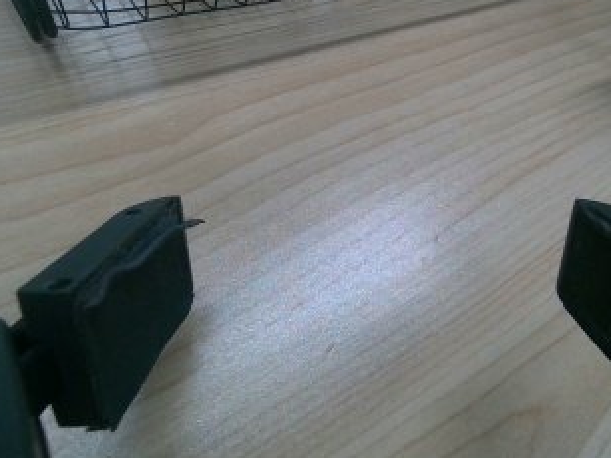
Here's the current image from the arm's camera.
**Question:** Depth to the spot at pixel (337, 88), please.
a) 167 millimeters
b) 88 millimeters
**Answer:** a) 167 millimeters

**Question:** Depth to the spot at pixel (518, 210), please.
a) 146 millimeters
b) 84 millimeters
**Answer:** a) 146 millimeters

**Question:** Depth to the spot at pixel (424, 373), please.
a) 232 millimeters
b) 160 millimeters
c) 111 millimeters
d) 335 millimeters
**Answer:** c) 111 millimeters

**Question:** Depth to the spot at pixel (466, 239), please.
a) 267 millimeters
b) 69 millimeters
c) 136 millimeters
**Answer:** c) 136 millimeters

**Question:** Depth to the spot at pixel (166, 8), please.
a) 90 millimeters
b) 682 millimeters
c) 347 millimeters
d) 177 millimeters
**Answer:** d) 177 millimeters

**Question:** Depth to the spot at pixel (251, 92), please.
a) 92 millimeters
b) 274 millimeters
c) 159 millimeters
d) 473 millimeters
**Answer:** c) 159 millimeters

